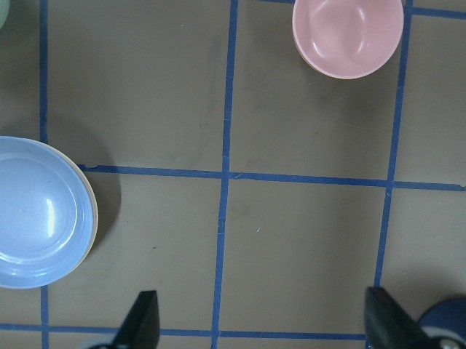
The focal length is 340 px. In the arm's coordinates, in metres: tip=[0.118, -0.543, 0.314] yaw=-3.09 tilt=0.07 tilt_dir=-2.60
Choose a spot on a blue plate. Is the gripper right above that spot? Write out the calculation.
Blue plate: at (47, 199)
Spot straight below the gripper: (230, 201)
Offset right in the image ≈ -0.242 m
Offset up in the image ≈ 0.013 m
Image right, in the arm's axes = (cos(yaw), sin(yaw)) = (cos(-3.09), sin(-3.09)) = (-0.999, -0.052)
Image up, in the arm's axes = (-sin(yaw), cos(yaw)) = (0.052, -0.999)
Move = offset right × image right + offset up × image up = -0.242 × (-0.999, -0.052) + 0.013 × (0.052, -0.999) = (0.242, 0.000) m
New position = tip + move = (0.118, -0.543) + (0.242, 0.000) = (0.360, -0.543) m
Length of the move = √(0.242² + 0.000²) = 0.242 m
Lined up (within 0.02 m)? 0.242 ≥ 0.02, so no
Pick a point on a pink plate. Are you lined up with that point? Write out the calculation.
Pink plate: at (345, 38)
Spot straight below the gripper: (230, 201)
Offset right in the image ≈ 0.156 m
Offset up in the image ≈ 0.215 m
Image right, in the arm's axes = (cos(yaw), sin(yaw)) = (cos(-3.09), sin(-3.09)) = (-0.999, -0.052)
Image up, in the arm's axes = (-sin(yaw), cos(yaw)) = (0.052, -0.999)
Move = offset right × image right + offset up × image up = 0.156 × (-0.999, -0.052) + 0.215 × (0.052, -0.999) = (-0.145, -0.223) m
New position = tip + move = (0.118, -0.543) + (-0.145, -0.223) = (-0.027, -0.766) m
Length of the move = √((-0.145)² + (-0.223)²) = 0.266 m
Lined up (within 0.02 m)? 0.266 ≥ 0.02, so no
